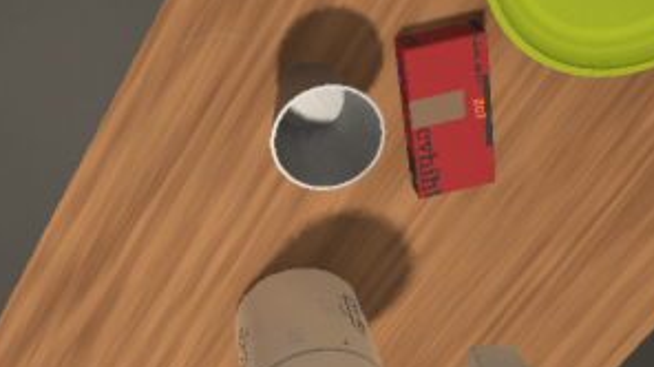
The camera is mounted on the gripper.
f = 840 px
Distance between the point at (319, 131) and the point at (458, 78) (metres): 0.065
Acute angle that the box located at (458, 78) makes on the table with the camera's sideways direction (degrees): 81
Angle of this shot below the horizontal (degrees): 59
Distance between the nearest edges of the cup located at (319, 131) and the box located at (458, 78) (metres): 0.023
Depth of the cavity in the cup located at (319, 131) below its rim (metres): 0.040
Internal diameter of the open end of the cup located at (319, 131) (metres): 0.044
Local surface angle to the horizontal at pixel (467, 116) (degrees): 0
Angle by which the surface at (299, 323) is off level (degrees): 90
